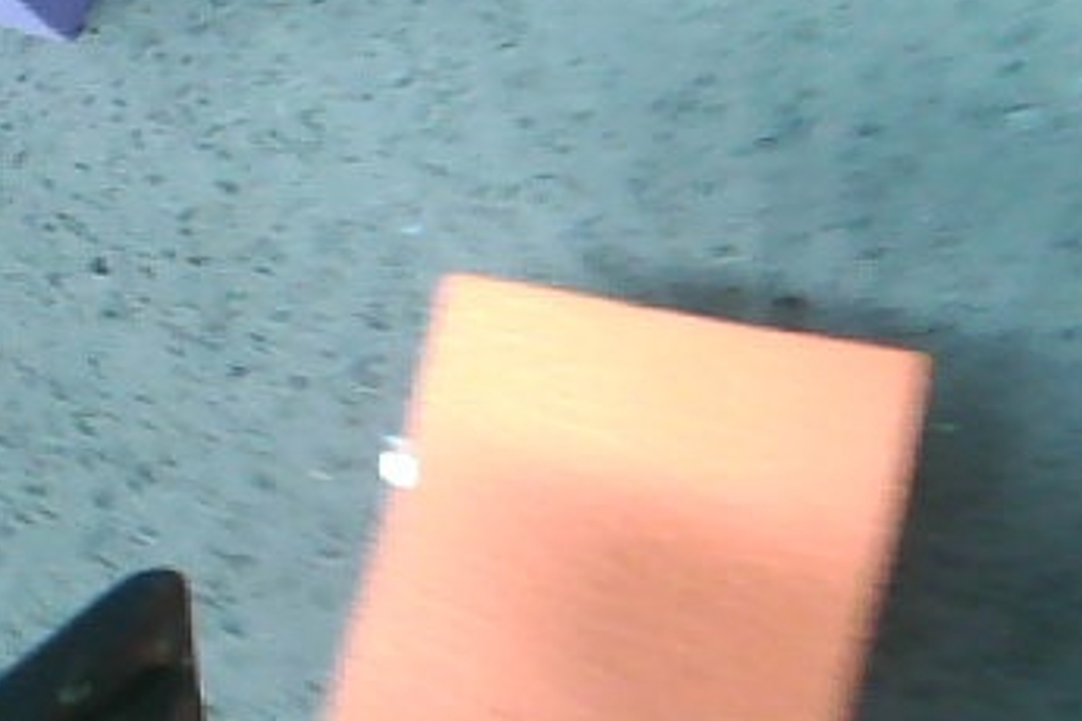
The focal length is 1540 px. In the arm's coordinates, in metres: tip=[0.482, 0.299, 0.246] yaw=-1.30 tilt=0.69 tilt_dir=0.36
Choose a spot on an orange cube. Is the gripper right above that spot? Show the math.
Orange cube: pixel (619, 606)
Where the gripper would land: (749, 702)
Error right in the picture ≈ -0.015 m
Error up in the picture ≈ 0.011 m
Picture right, in the arm's axes = (cos(yaw), sin(yaw)) = (cos(-1.30), sin(-1.30)) = (0.267, -0.964)
Picture up, in the arm's axes = (-sin(yaw), cos(yaw)) = (0.964, 0.267)
Move = error right × picture right + error up × picture up = -0.015 × (0.267, -0.964) + 0.011 × (0.964, 0.267) = (0.007, 0.017) m
Target = tip + move = (0.482, 0.299) + (0.007, 0.017) = (0.489, 0.316) m
Distance to move = √(0.007² + 0.017²) = 0.018 m
Lined up (within 0.02 m)? 0.018 < 0.02, so yes
